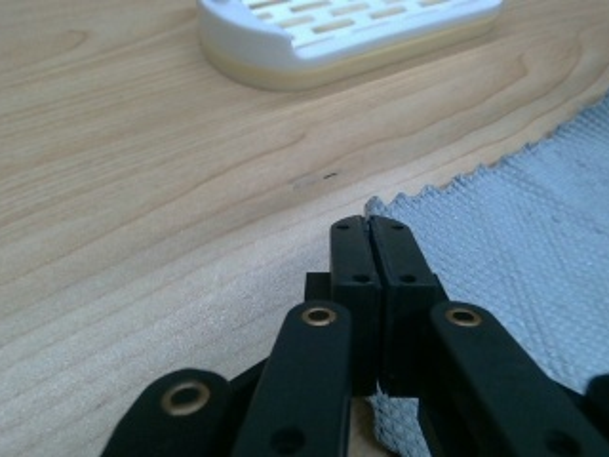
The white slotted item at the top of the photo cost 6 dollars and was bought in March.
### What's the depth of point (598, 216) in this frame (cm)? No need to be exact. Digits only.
15

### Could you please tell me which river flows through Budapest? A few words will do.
The Danube

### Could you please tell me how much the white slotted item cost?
The white slotted item cost 6 dollars.

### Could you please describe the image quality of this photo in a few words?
Slightly soft and grainy

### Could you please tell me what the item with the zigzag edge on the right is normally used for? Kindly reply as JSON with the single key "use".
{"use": "wiping or cleaning surfaces"}

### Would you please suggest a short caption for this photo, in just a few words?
Black gripper over cloth on wooden surface

